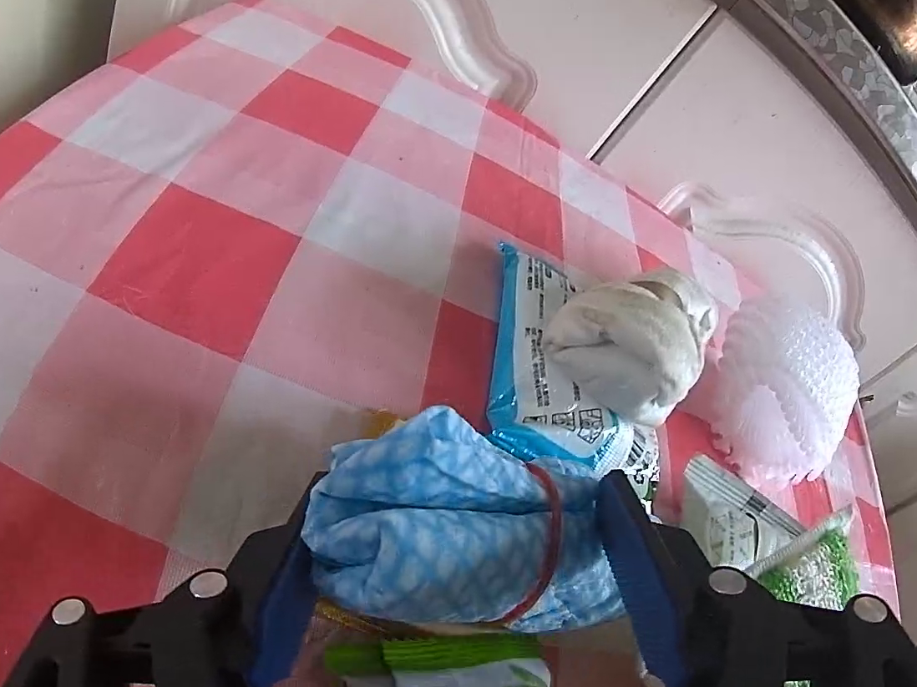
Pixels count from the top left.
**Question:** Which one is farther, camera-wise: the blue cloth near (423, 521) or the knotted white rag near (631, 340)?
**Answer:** the knotted white rag

